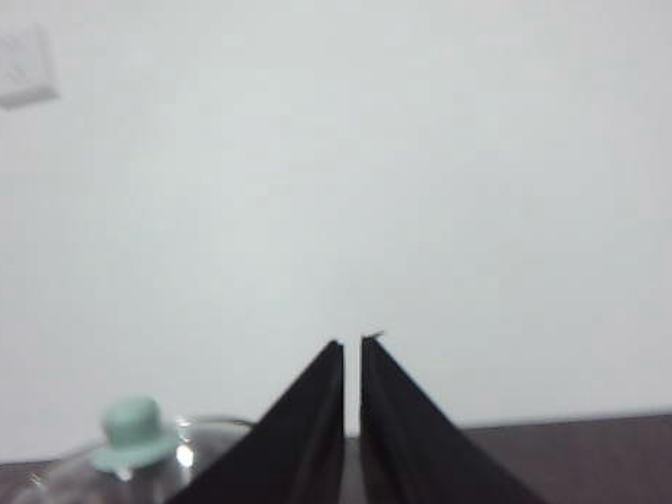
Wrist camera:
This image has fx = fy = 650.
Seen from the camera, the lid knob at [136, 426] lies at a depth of 36 cm.
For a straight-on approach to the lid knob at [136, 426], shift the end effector 12 cm to the left and 17 cm down.
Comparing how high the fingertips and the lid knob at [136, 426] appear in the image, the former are higher.
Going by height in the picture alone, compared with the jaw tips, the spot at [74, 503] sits lower.
